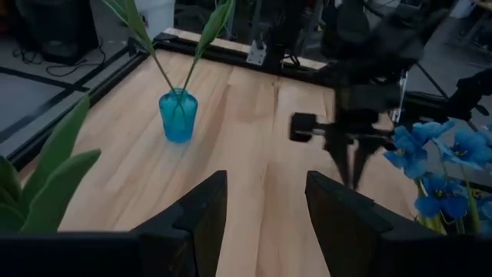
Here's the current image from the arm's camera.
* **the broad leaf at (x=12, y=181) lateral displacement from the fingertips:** left by 131mm
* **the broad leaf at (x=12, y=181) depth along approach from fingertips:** 15mm
